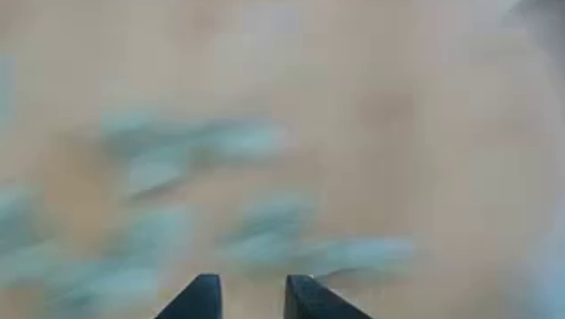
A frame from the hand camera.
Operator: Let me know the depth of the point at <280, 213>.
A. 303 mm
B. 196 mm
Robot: A. 303 mm
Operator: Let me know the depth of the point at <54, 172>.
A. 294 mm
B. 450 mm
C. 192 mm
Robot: A. 294 mm
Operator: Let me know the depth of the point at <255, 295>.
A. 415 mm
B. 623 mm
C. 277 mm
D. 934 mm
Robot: C. 277 mm
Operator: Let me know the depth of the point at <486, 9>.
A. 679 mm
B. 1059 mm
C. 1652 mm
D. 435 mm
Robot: D. 435 mm
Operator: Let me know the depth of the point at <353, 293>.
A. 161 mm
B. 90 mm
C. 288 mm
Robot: C. 288 mm
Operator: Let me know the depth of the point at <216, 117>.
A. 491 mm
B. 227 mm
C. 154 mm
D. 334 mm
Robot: D. 334 mm
